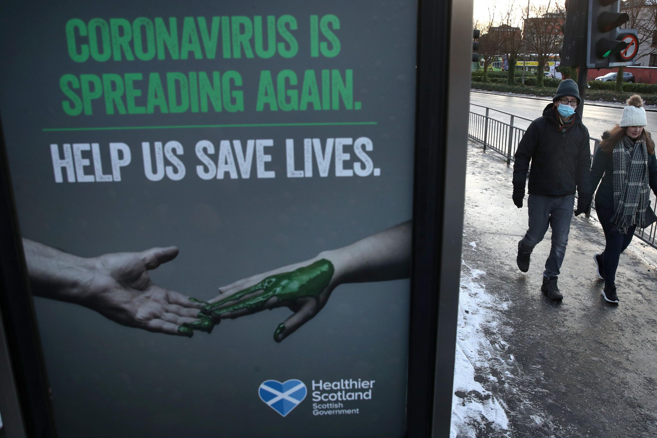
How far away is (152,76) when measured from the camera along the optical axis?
165 centimetres

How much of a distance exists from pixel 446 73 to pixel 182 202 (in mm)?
942

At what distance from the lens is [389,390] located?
6.39ft

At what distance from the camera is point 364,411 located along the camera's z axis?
6.45 feet

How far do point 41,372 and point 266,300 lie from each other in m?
0.83

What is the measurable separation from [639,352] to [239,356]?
3.71 meters

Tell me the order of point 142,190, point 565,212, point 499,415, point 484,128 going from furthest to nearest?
point 484,128
point 565,212
point 499,415
point 142,190

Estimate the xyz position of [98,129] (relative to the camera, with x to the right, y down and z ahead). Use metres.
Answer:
(-0.73, -0.29, 1.69)

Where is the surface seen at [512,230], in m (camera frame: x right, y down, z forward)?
(2.50, 0.16, 7.10)

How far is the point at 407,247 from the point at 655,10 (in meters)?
40.6

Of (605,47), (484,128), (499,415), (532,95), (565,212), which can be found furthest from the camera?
(532,95)

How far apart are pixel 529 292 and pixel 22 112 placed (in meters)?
4.78

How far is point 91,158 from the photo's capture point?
5.63 feet

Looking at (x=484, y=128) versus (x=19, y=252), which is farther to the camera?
(x=484, y=128)

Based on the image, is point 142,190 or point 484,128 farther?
point 484,128

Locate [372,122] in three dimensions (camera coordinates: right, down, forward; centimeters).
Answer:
(14, -31, 167)

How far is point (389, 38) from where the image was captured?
63.6 inches

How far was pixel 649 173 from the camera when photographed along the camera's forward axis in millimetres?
4858

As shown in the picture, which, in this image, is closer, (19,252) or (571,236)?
(19,252)

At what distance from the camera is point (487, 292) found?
5.22 metres

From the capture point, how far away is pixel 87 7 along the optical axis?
160 centimetres

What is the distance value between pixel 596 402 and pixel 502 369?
648 millimetres

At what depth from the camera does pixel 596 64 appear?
6.02 metres
